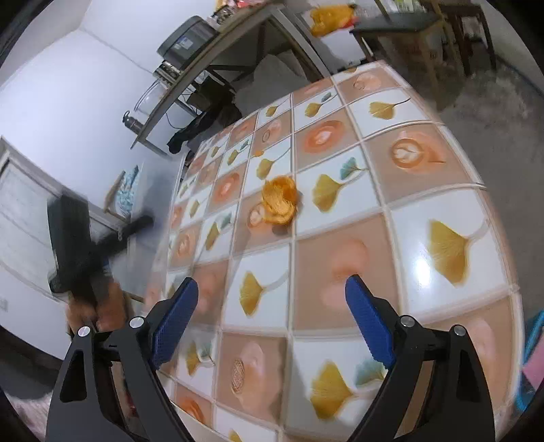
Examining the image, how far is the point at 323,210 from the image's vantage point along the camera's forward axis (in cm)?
20.9

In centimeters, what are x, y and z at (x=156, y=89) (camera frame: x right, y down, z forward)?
(-69.6, -82.5, 94.5)

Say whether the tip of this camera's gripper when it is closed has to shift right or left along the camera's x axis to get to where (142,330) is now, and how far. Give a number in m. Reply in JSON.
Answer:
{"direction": "left", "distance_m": 0.053}

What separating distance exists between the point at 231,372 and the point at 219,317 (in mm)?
73

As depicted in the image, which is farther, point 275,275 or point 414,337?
point 275,275

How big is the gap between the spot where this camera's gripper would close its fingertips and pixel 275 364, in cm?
9.5

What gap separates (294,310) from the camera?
0.580ft

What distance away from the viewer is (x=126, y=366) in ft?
0.148

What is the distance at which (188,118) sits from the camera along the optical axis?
1.577m

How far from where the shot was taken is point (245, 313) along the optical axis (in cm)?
21.2

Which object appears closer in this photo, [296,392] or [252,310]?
[296,392]

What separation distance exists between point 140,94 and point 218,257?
91.66 inches

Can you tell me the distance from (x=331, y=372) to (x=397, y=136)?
23.3cm

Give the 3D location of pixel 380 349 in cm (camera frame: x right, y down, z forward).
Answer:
(4.5, 5.1, 6.6)

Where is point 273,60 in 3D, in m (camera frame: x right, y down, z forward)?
(0.022, -1.103, 1.088)

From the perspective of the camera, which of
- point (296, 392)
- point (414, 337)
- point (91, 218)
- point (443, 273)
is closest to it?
point (414, 337)

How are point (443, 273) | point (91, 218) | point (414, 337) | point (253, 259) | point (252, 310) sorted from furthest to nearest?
point (91, 218) > point (253, 259) > point (252, 310) > point (443, 273) > point (414, 337)

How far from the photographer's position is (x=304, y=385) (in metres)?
0.132

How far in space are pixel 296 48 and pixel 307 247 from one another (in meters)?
1.499

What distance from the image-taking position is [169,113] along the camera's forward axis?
1453 mm

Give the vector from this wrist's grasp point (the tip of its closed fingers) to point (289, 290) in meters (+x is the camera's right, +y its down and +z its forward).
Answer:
(0.018, 0.026, 0.062)

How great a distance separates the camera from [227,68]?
144.7 centimetres

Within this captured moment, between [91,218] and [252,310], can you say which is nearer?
[252,310]

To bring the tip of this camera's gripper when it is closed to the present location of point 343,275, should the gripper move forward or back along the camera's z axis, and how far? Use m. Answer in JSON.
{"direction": "forward", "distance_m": 0.033}

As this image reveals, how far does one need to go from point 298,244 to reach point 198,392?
0.230 m

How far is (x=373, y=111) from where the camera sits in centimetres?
21.9

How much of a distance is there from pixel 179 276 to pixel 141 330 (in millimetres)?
306
